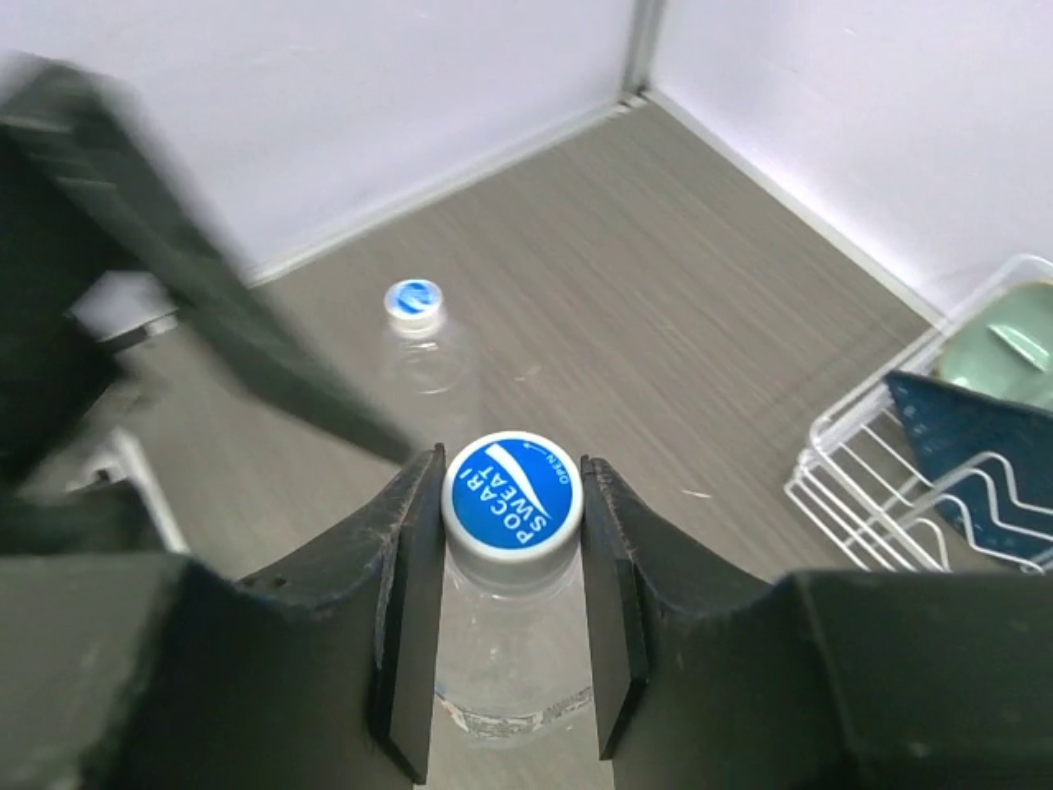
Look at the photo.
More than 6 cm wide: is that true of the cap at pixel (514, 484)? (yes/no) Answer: No.
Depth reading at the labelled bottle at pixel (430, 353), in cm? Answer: 41.0
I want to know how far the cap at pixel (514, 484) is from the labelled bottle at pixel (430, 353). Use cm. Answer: 29.0
